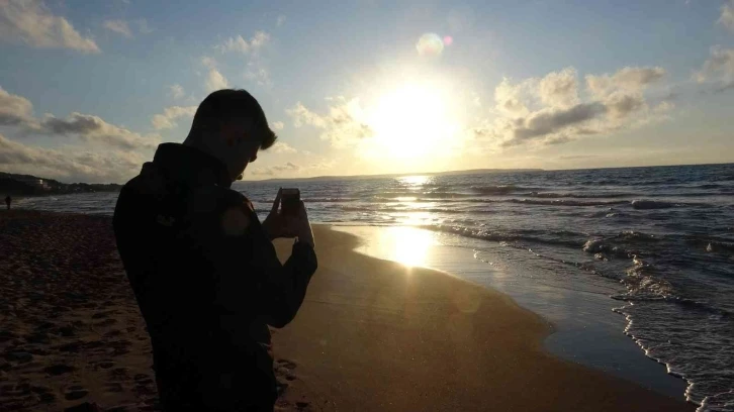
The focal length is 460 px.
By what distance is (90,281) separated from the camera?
854 cm

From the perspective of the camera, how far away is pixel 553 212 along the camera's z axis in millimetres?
23531

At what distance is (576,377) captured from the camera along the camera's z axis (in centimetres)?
489

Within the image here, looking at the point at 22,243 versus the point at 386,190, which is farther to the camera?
the point at 386,190

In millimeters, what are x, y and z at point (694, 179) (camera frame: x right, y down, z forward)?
(34525, -2828, 48688)

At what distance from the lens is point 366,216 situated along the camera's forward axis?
26.4 m

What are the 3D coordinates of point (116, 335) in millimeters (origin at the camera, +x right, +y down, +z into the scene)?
(-2946, 1529, 5430)

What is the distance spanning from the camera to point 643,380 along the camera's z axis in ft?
15.9

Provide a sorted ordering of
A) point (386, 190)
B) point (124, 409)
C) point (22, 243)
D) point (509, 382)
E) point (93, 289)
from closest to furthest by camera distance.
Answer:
point (124, 409) → point (509, 382) → point (93, 289) → point (22, 243) → point (386, 190)

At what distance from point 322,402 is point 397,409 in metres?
0.68

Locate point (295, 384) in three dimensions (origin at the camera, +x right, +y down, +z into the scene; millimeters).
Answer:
(-694, 1738, 4492)

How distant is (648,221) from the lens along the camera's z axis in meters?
18.6

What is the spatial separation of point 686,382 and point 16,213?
35265 millimetres

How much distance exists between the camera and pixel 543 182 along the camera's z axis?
2447 inches

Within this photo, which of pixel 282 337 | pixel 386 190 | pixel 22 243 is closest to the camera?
pixel 282 337

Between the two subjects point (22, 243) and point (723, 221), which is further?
point (723, 221)

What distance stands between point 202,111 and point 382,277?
8.45m

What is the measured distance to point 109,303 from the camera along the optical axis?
6.95 m

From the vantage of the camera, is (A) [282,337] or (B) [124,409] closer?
(B) [124,409]

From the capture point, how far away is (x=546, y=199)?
3297 centimetres

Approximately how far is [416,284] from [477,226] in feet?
34.6

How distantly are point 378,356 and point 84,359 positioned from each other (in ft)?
10.0

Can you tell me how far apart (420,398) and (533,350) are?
2.02 m
